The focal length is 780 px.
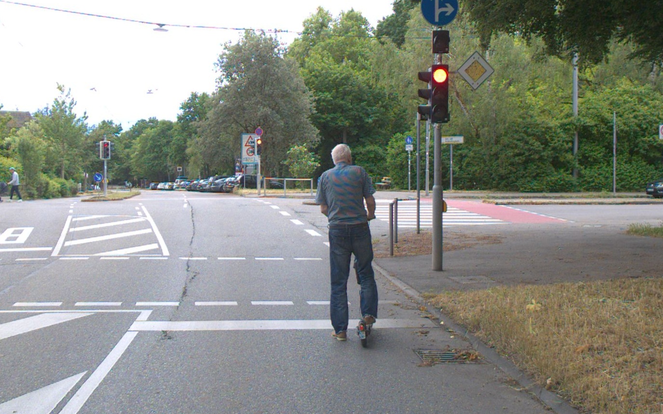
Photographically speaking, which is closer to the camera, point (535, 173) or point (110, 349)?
point (110, 349)

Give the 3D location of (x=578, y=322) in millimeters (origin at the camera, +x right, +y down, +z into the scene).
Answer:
(2123, 950, 6819)

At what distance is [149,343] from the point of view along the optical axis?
7143mm

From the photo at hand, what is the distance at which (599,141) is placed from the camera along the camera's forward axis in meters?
44.1

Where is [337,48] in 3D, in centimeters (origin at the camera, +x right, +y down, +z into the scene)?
(50, -1407, 7197)

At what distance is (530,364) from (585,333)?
58 centimetres

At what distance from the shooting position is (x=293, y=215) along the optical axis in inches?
988

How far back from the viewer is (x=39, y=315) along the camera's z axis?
8486 millimetres

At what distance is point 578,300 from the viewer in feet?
25.3

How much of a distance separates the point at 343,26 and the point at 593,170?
135 ft

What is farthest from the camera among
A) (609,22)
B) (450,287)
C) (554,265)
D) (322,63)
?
(322,63)

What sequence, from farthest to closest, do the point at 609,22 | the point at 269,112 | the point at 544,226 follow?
the point at 269,112
the point at 544,226
the point at 609,22

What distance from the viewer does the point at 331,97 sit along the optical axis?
6071cm

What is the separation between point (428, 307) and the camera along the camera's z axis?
926cm

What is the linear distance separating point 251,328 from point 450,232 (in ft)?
42.0

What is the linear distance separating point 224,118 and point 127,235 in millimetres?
34727

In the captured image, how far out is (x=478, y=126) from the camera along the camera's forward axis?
147 ft

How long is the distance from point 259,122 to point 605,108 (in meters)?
21.2

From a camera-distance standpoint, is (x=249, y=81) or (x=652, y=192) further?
(x=249, y=81)

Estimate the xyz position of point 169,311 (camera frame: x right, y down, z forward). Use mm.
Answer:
(-1854, 1133, 8830)

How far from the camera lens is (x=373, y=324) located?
24.5ft

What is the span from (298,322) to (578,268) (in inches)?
223

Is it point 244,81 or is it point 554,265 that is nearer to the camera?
point 554,265
